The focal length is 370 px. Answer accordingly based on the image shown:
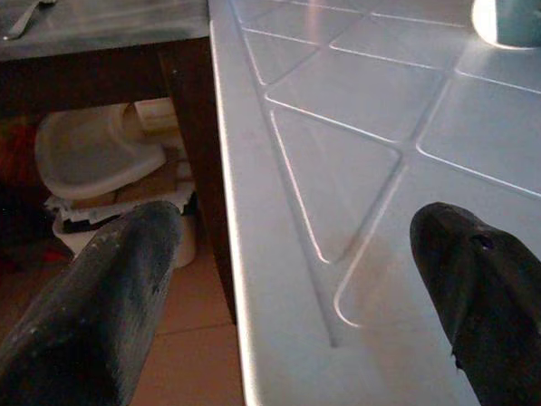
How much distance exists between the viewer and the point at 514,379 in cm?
6.3

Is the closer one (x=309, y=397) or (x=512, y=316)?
(x=512, y=316)

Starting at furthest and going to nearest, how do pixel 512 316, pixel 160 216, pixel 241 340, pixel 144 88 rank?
pixel 144 88 > pixel 241 340 > pixel 160 216 > pixel 512 316

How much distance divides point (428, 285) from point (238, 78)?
235 millimetres

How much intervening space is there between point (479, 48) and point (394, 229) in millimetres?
228

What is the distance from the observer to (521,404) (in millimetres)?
63

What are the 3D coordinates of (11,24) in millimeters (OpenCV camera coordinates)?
(-318, -220, 450)

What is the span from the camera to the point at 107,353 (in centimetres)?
6.3

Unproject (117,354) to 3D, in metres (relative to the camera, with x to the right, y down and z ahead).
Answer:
(-0.028, 0.028, 0.067)

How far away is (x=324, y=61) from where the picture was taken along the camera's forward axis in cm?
29.6

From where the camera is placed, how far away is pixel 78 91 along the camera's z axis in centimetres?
44.3

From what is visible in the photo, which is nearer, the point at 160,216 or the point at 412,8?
the point at 160,216

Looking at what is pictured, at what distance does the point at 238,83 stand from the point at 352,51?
105mm

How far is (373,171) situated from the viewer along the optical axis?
18.7 cm

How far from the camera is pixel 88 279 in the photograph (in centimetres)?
6.5

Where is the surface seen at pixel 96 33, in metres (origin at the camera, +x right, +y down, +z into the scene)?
(-0.192, -0.187, 0.404)

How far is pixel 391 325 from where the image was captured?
12.3 centimetres

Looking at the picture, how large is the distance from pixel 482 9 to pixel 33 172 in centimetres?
105.9

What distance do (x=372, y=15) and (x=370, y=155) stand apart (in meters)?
0.253

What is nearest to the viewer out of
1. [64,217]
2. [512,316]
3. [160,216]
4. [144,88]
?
[512,316]

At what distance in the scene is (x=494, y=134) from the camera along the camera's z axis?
205 mm

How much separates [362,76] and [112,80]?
1.012 ft

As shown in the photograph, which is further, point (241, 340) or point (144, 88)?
point (144, 88)
